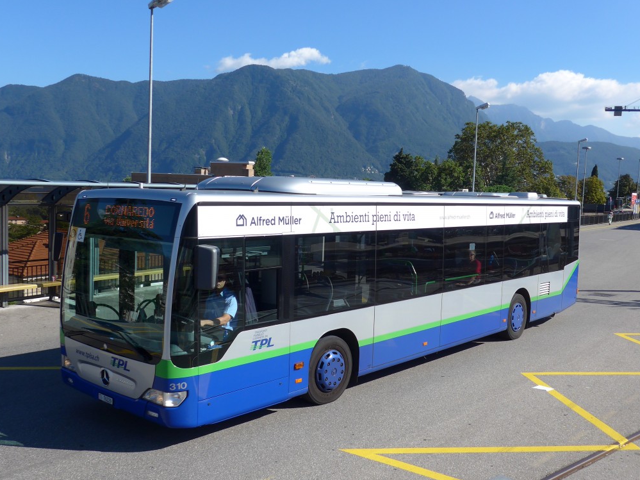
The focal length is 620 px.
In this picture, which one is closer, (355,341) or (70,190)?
(355,341)

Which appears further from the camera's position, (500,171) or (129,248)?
(500,171)

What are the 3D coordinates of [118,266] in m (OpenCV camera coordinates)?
(-2.19, 0.29, 6.72)

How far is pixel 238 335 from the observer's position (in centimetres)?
666

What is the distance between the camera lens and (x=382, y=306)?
8630 millimetres

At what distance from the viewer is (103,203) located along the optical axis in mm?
7074

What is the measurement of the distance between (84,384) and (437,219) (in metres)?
5.63

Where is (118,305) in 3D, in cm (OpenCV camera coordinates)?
(-216, 70, 665)

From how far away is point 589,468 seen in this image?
6304mm

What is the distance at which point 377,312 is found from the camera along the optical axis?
8.55m

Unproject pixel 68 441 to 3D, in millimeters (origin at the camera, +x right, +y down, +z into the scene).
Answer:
(-2706, 2168, 6648)

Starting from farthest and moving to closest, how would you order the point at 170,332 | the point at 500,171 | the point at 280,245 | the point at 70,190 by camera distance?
the point at 500,171
the point at 70,190
the point at 280,245
the point at 170,332

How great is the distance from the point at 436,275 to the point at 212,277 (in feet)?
15.2

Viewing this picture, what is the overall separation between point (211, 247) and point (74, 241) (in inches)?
87.6

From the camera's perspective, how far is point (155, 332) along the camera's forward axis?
622 cm

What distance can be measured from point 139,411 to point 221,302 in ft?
4.60

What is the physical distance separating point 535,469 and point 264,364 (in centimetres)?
303

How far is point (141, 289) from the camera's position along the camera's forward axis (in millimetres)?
6440

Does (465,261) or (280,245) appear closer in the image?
(280,245)

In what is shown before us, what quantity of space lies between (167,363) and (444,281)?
16.8 feet

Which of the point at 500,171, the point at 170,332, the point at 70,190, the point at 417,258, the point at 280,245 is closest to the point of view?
the point at 170,332

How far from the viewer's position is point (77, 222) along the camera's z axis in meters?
7.33

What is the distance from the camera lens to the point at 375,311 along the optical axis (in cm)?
852
